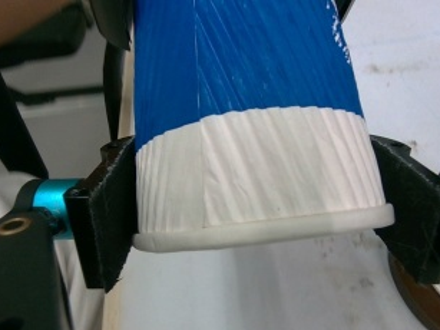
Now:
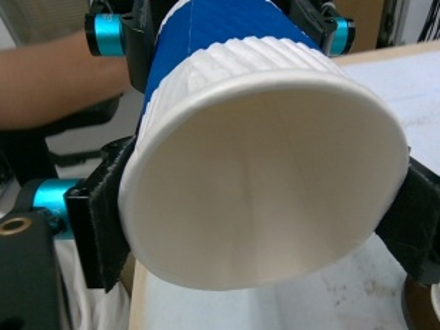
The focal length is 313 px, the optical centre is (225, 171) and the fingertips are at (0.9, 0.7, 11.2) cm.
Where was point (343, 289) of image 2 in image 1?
[330, 241]
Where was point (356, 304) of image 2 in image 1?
[343, 256]
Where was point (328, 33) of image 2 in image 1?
out of view
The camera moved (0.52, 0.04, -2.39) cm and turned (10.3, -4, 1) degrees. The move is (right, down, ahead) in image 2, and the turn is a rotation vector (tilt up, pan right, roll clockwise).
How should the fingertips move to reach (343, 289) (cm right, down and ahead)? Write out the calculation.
Match in image 1: (330, 241)
Lens distortion: small
Corrected for the turn = (330, 241) rotated by (-10.3, 4, -1) degrees = (364, 304)
Shift in x = 364 - 343 = 21 px
Pixels from centre = 364 - 225 = 139 px
Depth = (focal length * move right - pixels from centre * move ahead) / shift = (313 * 0.52 - 139 * (-2.39)) / 21 = (162.76 - (-332.21)) / 21 = 494.97 / 21 = 23.6 cm
Right of the camera = (x - centre x) * depth / focal length = (343 - 225) * 23.6 / 313 = 8.9 cm
Down from the camera = (y - centre y) * depth / focal length = (289 - 171) * 23.6 / 313 = 8.9 cm
From the fingertips = (right, down, depth) - fingertips = (8.9, 8.9, 23.6) - (0.9, 0.7, 11.2) = (8.0, 8.2, 12.4) cm
Between the fingers? no
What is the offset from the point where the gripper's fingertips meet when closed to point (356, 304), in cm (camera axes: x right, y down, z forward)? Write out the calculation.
Match in image 1: (343, 256)
Lens distortion: small
Corrected for the turn = (343, 256) rotated by (-10.3, 4, -1) degrees = (380, 322)
Shift in x = 380 - 356 = 24 px
Pixels from centre = 380 - 225 = 155 px
Depth = (focal length * move right - pixels from centre * move ahead) / shift = (313 * 0.52 - 155 * (-2.39)) / 24 = (162.76 - (-370.45)) / 24 = 533.21 / 24 = 22.2 cm
Right of the camera = (x - centre x) * depth / focal length = (356 - 225) * 22.2 / 313 = 9.3 cm
Down from the camera = (y - centre y) * depth / focal length = (304 - 171) * 22.2 / 313 = 9.4 cm
From the fingertips = (right, down, depth) - fingertips = (9.3, 9.4, 22.2) - (0.9, 0.7, 11.2) = (8.4, 8.7, 11.0) cm
Between the fingers? no
